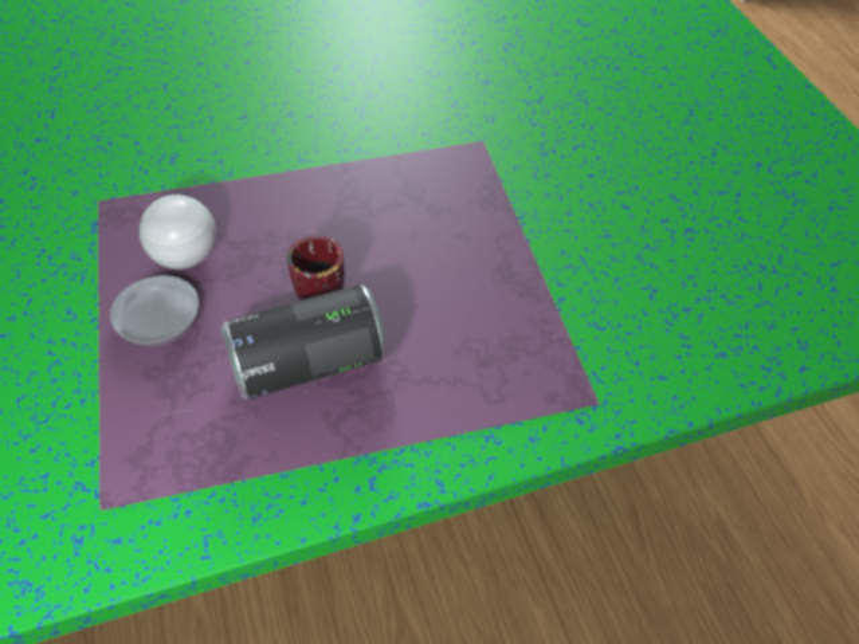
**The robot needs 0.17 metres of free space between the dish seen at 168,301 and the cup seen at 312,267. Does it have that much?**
nope

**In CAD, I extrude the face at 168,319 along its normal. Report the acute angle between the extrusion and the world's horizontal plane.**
90 degrees

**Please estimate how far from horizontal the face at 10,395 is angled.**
0 degrees

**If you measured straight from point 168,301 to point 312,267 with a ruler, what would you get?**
0.13 metres

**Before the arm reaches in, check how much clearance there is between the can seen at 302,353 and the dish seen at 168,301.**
0.05 metres

